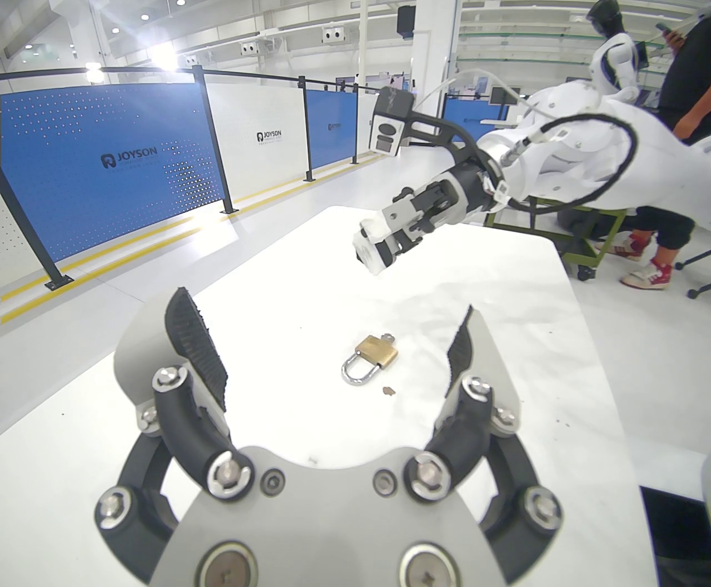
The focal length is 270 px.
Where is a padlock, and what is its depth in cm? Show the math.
Pixel: (379, 351)
Edge pixels: (358, 345), (379, 369)
Span in pixels = √((379 - 358)² + (369 - 345)²) = 32 px
Real span ≈ 4.0 cm
Distance from the camera = focal length · real span / span in pixels = 270 · 4.0 / 32 = 33.8 cm
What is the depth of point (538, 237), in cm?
62.5
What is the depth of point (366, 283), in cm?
47.3
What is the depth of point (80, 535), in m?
0.179
